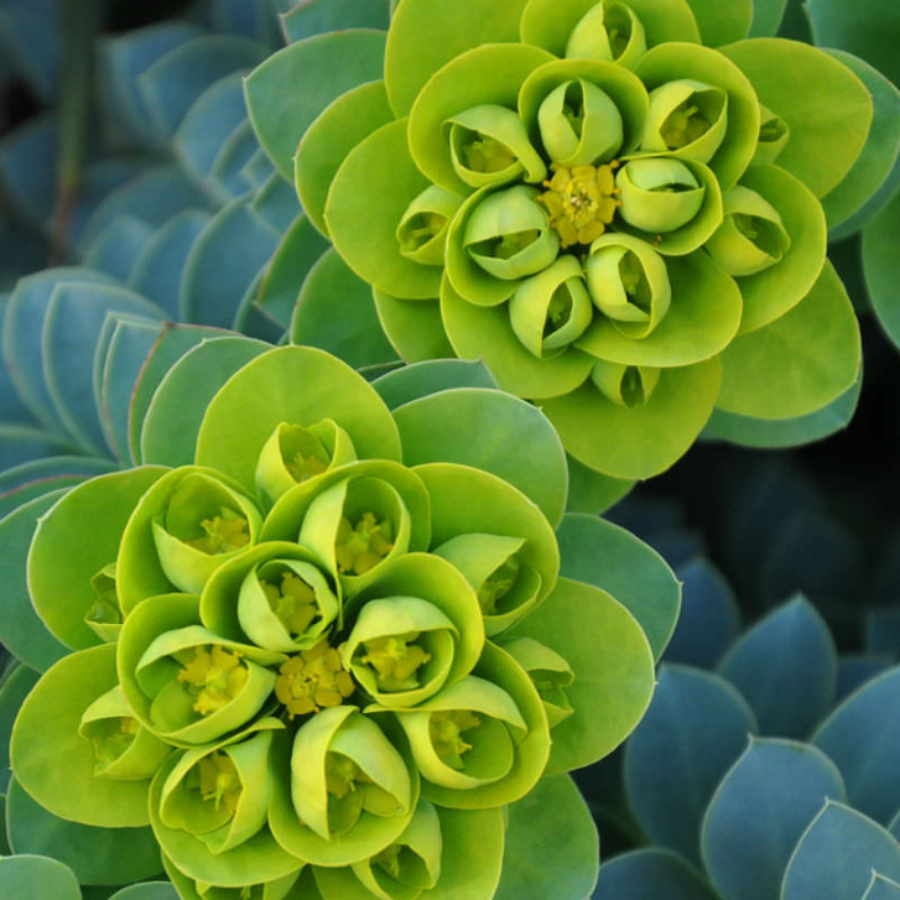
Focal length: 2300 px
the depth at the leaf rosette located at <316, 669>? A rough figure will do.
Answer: The depth is 0.25 metres.
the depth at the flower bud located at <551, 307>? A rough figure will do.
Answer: The depth is 0.27 metres.
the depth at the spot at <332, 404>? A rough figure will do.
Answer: The depth is 0.26 metres.
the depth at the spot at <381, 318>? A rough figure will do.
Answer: The depth is 0.28 metres.
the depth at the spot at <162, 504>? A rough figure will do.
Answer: The depth is 0.26 metres.
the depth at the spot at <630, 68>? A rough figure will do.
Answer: The depth is 0.27 metres.
